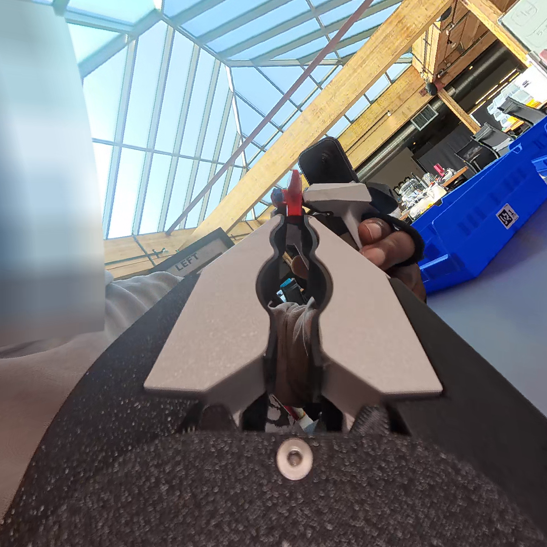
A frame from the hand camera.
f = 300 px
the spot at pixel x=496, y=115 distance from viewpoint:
4.088 m
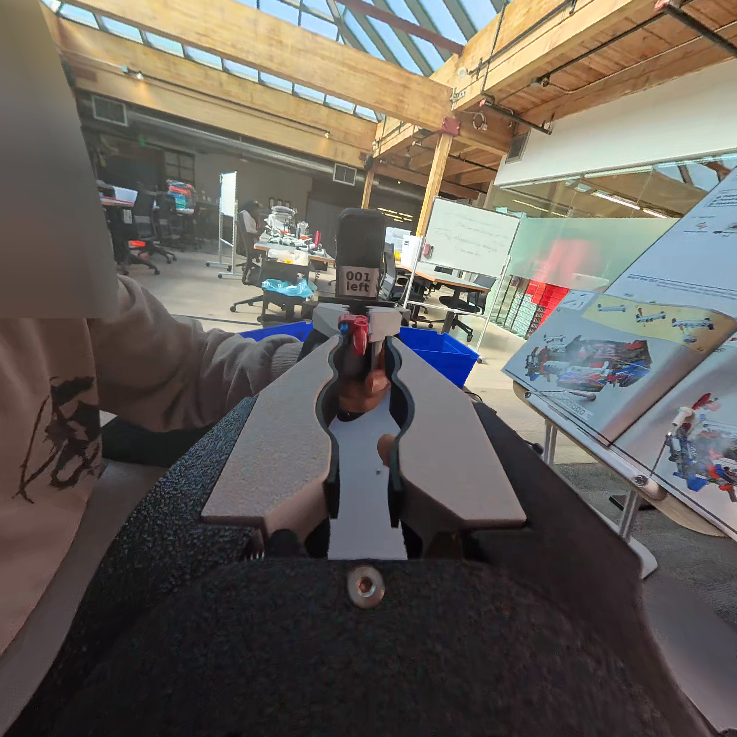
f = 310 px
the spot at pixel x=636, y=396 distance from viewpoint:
0.376 m
